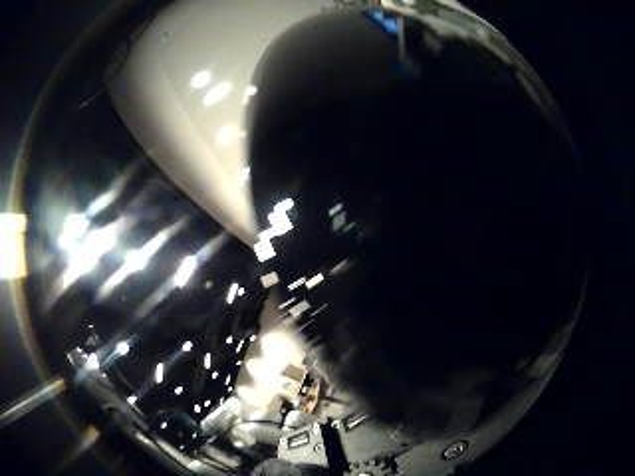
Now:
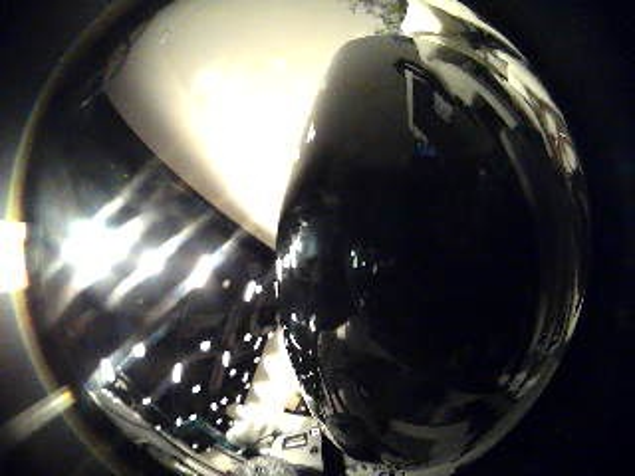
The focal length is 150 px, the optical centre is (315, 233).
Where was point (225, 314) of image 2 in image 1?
[206, 315]
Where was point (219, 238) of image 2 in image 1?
[201, 239]
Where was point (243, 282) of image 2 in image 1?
[225, 284]
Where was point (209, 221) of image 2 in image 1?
[192, 220]
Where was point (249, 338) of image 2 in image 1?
[231, 340]
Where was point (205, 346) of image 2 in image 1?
[187, 346]
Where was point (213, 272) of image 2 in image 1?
[195, 272]
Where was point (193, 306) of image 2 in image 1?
[175, 306]
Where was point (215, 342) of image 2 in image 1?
[197, 343]
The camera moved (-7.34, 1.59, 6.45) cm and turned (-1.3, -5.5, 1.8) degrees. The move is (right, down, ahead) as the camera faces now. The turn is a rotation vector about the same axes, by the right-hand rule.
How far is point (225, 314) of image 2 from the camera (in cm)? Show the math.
In image 1: (206, 315)
Lens distortion: too large to triangulate
Depth by eye ≈ 328.8 cm
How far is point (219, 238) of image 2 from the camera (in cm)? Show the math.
In image 1: (201, 239)
Lens distortion: too large to triangulate
Depth by eye ≈ 340.5 cm
